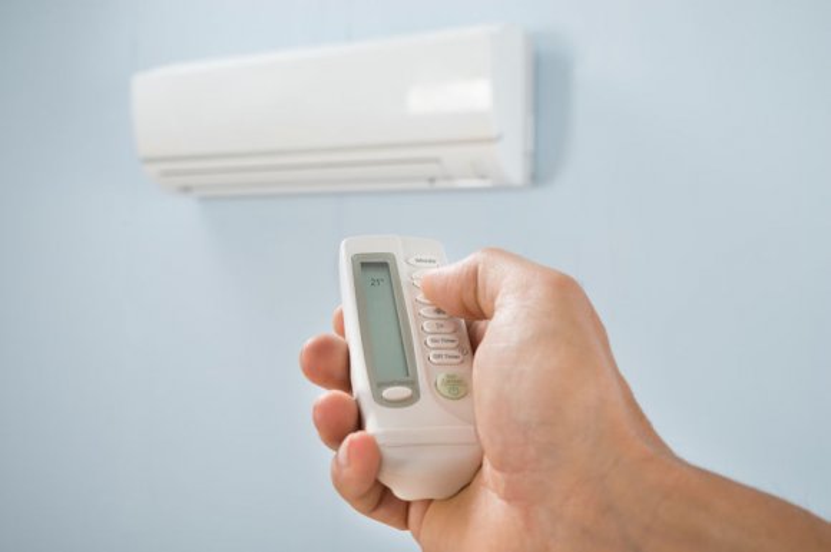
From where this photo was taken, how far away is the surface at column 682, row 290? 35.9 inches.
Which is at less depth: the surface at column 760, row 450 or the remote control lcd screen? The remote control lcd screen.
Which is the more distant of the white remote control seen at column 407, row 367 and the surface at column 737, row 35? The surface at column 737, row 35.
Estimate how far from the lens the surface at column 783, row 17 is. 34.3 inches.
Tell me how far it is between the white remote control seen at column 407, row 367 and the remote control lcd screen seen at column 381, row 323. 1.1 inches.
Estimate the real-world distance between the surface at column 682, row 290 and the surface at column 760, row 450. 4.6 inches.
